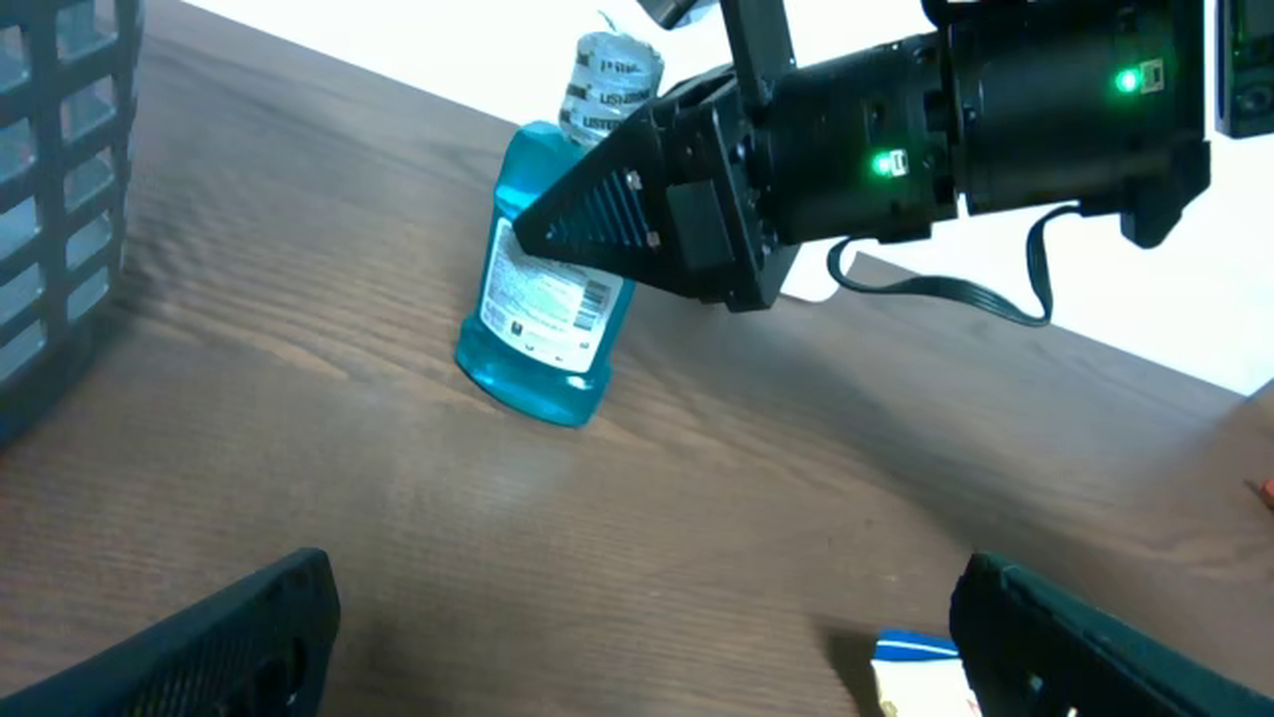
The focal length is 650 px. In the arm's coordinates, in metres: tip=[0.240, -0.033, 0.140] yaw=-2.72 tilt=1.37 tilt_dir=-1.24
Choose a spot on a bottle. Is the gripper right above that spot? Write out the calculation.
Bottle: at (546, 319)
Going straight down, the gripper lands: below the picture
Gap right in the picture ~ -0.006 m
Gap up in the picture ~ 0.182 m
Picture right, in the arm's axes = (cos(yaw), sin(yaw)) = (cos(-2.72), sin(-2.72)) = (-0.912, -0.409)
Picture up, in the arm's axes = (-sin(yaw), cos(yaw)) = (0.409, -0.912)
Move = gap right * picture right + gap up * picture up = -0.006 * (-0.912, -0.409) + 0.182 * (0.409, -0.912) = (0.080, -0.164) m
New position = tip + move = (0.240, -0.033) + (0.080, -0.164) = (0.320, -0.197) m
Length of the move = sqrt(0.080**2 + (-0.164)**2) = 0.182 m
Lined up (within 0.02 m)? 0.182 >= 0.02, so no
